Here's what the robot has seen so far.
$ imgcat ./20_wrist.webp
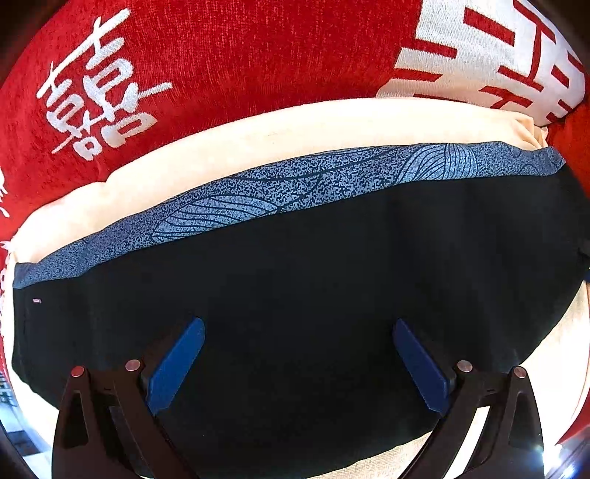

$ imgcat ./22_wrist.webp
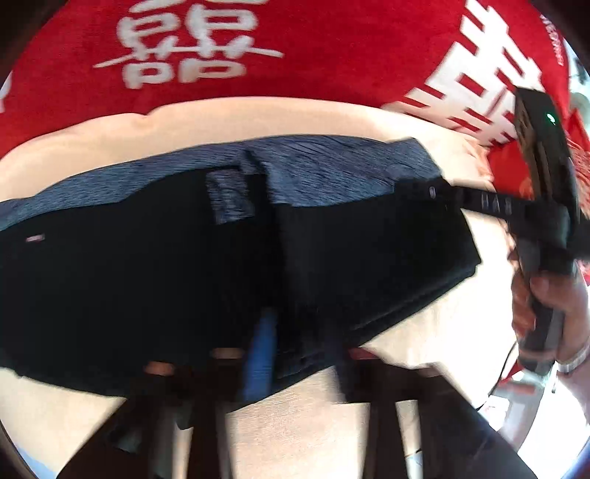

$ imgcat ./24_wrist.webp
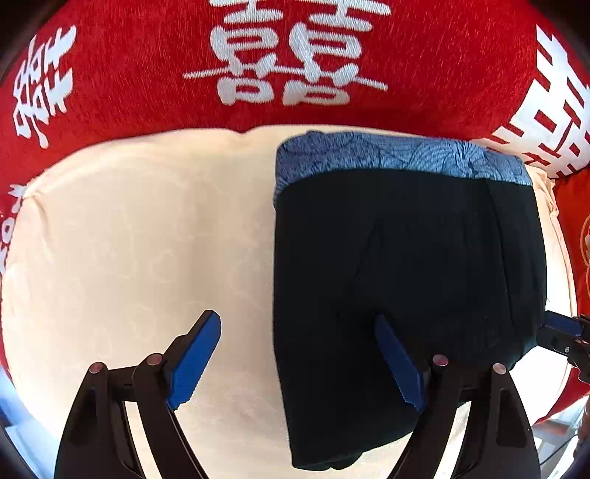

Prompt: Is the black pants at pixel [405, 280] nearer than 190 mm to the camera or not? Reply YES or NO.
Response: YES

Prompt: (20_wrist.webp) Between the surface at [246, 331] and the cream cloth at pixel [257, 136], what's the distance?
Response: 126 mm

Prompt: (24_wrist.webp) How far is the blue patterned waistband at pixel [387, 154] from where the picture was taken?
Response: 113 mm

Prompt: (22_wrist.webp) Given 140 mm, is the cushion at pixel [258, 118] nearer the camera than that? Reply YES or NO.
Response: NO

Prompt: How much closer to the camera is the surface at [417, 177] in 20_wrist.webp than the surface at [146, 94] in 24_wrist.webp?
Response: 25 mm

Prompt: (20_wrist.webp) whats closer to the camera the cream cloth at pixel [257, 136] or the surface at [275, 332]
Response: the surface at [275, 332]

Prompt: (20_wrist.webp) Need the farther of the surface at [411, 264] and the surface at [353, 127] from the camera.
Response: the surface at [353, 127]

